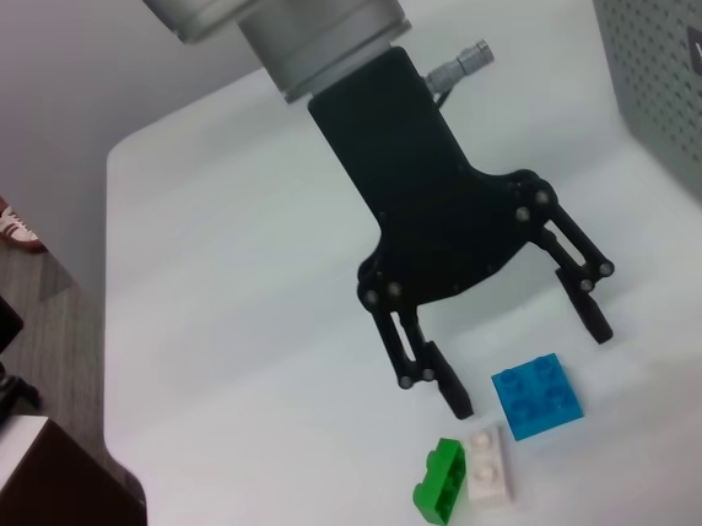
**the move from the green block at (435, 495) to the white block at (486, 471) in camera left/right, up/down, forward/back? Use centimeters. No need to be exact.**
Right by 2 centimeters / up by 1 centimeter / forward by 1 centimeter

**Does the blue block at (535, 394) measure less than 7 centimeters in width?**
Yes

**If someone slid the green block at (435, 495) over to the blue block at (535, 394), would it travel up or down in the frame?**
Up

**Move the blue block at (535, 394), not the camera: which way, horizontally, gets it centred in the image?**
Left

